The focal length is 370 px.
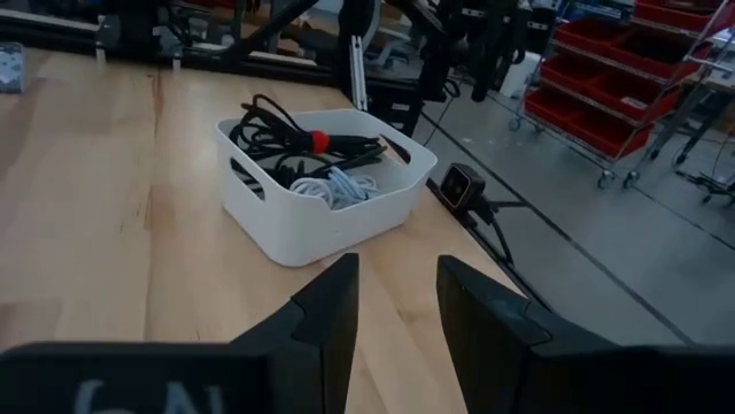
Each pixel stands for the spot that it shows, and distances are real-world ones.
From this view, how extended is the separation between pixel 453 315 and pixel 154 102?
57.3 centimetres

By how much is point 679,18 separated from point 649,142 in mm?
1226

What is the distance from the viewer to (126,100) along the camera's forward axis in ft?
1.67

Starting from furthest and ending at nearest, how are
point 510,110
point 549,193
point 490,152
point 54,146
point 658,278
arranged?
point 510,110
point 490,152
point 549,193
point 658,278
point 54,146

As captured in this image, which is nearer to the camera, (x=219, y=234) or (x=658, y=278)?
(x=219, y=234)

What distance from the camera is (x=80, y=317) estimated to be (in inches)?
9.63

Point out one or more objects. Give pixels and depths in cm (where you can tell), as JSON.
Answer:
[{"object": "red tie", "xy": [316, 140]}, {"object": "tray", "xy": [287, 224], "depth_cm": 30.4}, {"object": "white cable", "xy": [333, 183]}]

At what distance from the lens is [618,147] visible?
10.725 ft

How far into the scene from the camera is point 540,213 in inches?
100.66

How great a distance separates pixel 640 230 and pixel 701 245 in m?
0.55

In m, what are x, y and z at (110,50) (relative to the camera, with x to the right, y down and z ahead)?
(-0.429, -0.265, 0.608)

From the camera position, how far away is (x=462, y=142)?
128.75 inches

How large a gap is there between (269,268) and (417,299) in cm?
14.1

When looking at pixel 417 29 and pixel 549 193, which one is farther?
pixel 549 193

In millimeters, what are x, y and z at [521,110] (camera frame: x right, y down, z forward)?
(1644, -1076, 4017)

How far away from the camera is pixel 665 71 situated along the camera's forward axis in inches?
114.50

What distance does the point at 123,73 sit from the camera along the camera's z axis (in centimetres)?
57.8

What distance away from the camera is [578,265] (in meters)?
2.16
